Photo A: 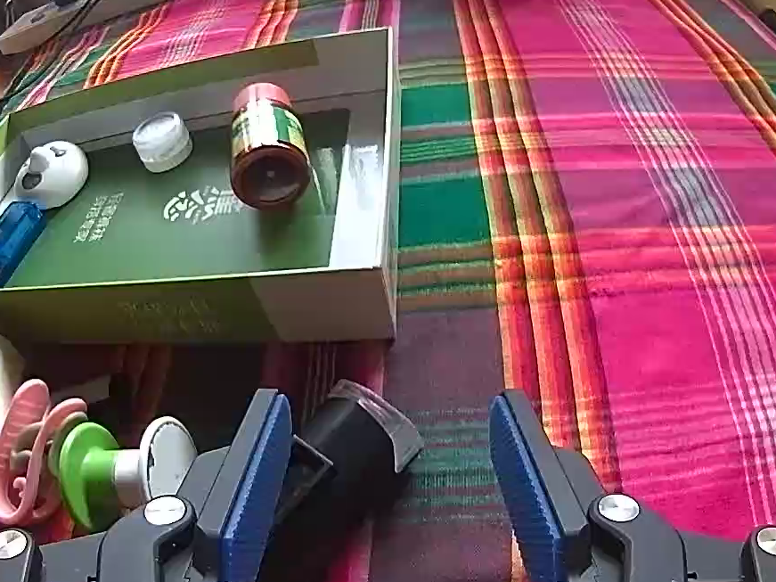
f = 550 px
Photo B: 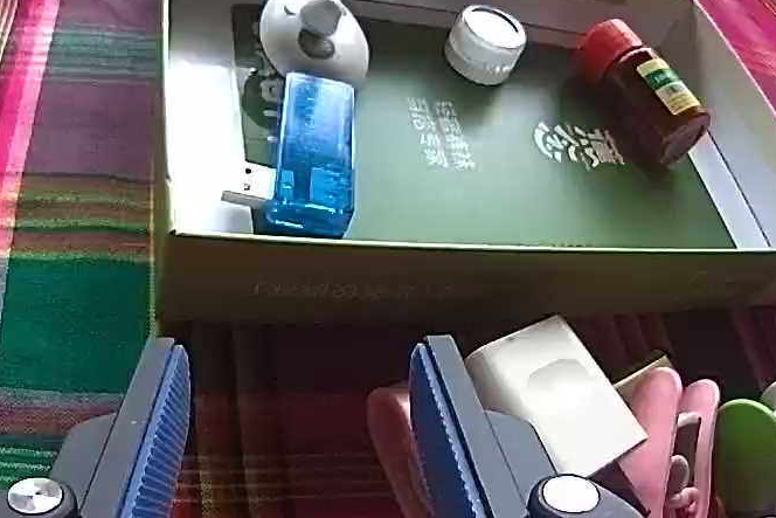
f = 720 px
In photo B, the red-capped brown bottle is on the right.
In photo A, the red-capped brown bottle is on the left.
